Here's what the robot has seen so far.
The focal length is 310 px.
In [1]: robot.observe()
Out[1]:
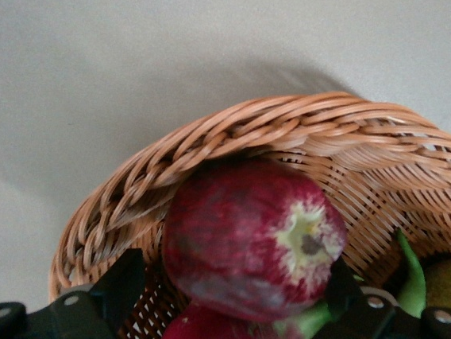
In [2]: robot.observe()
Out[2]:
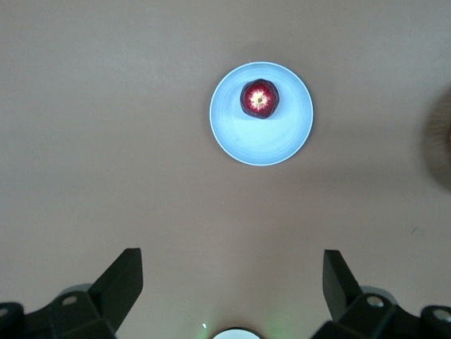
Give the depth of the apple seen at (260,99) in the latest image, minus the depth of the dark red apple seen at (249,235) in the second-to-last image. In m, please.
0.415 m
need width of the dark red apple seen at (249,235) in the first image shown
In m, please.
0.072 m
